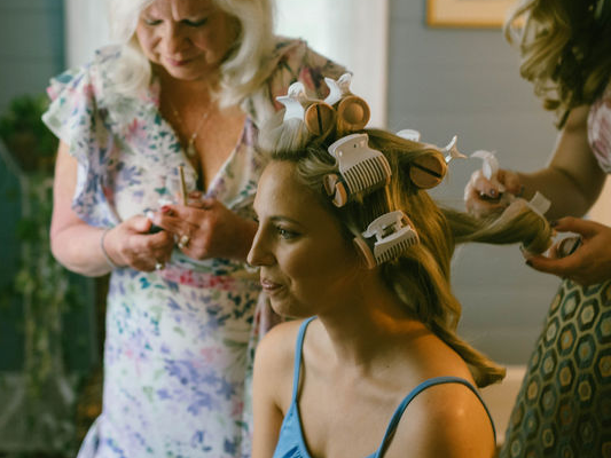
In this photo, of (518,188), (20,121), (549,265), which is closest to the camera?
(549,265)

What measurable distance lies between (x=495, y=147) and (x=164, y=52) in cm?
238

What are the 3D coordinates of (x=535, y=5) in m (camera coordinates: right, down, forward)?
(0.39, -0.38, 1.74)

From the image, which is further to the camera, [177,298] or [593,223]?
[177,298]

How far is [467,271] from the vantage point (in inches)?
144

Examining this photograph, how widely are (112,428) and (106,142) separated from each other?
20.2 inches

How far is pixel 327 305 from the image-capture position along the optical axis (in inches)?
47.5

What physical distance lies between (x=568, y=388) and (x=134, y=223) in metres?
0.73

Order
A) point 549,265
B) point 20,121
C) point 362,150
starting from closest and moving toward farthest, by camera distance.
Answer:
point 362,150 → point 549,265 → point 20,121

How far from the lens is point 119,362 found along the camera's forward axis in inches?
71.8

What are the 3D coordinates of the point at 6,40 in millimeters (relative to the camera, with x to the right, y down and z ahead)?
(-1059, -667, 3593)

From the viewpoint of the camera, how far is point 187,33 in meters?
1.66

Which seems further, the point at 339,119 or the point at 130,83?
the point at 130,83

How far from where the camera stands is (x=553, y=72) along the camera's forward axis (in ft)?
5.72

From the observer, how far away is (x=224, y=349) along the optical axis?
1.74 metres

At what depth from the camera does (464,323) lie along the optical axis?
3.80 m

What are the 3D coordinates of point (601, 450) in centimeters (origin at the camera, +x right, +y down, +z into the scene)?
(35, 26, 122)

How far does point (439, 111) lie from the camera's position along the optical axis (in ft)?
12.5

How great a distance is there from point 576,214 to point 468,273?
1928 mm

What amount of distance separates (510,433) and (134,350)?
69cm

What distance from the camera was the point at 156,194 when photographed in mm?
1762

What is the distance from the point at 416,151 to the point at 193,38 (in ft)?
2.02

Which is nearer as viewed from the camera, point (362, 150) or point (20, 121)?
point (362, 150)
